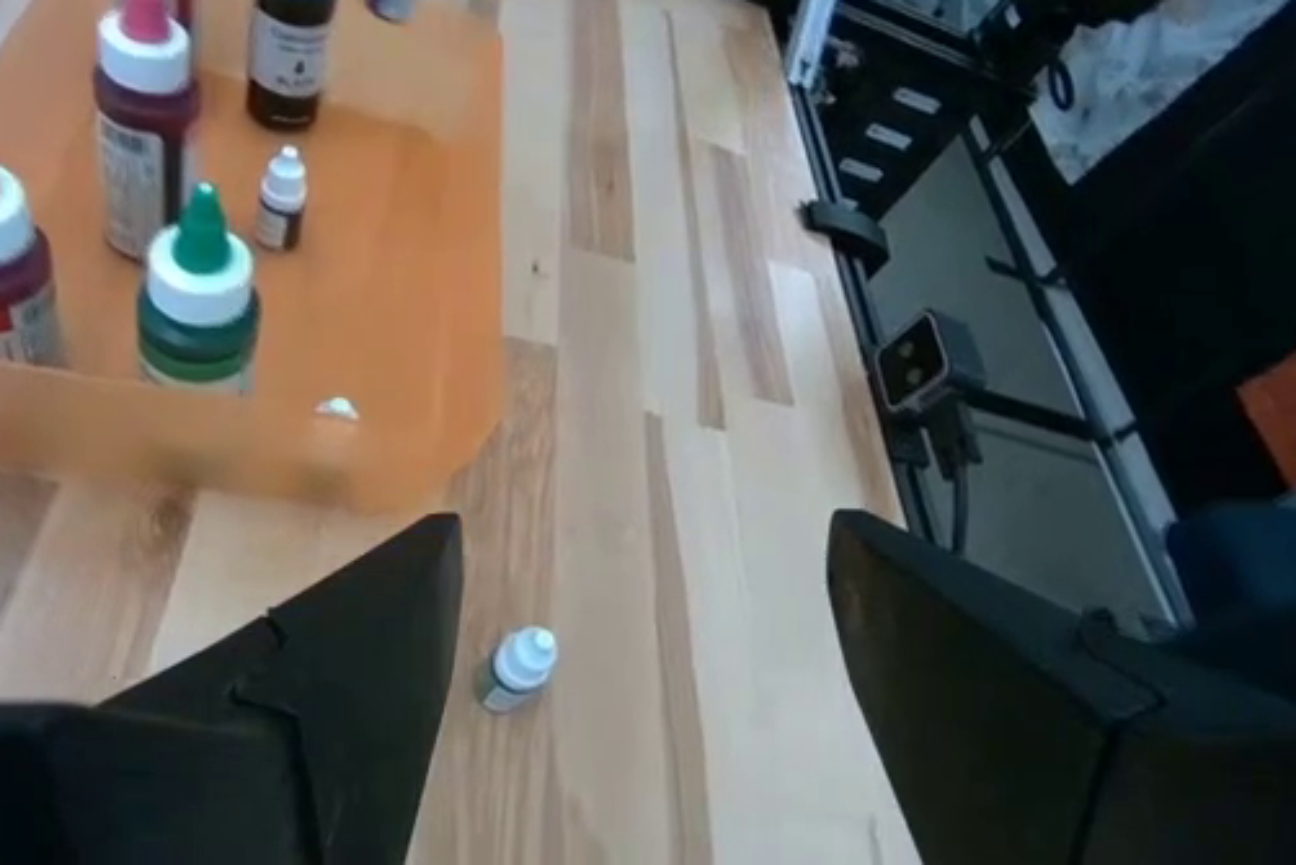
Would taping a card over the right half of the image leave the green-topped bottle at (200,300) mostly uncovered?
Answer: Yes.
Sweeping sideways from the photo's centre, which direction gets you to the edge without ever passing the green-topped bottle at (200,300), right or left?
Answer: Right.
